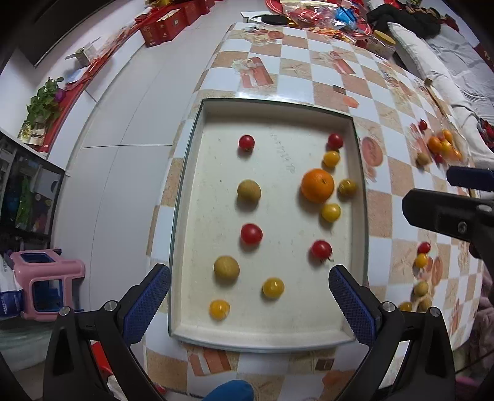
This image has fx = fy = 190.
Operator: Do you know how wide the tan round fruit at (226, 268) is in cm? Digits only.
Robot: 3
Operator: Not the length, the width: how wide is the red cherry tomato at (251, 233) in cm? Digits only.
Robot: 2
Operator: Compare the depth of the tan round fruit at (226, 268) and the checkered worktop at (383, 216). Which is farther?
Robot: checkered worktop
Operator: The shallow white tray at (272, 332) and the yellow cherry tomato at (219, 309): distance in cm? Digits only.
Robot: 7
